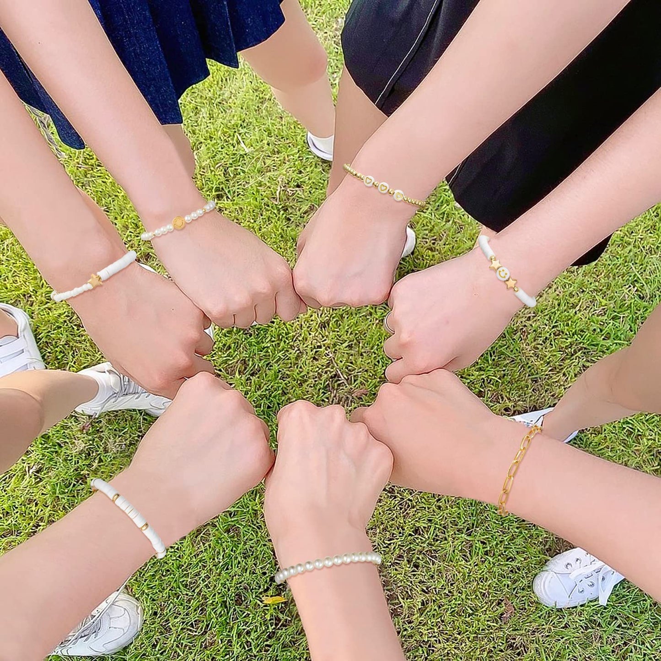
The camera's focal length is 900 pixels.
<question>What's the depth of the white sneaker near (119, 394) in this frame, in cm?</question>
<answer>Roughly 177.9 cm from the viewpoint.</answer>
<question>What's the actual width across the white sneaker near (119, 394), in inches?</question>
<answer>My estimate is 2.9 in.</answer>
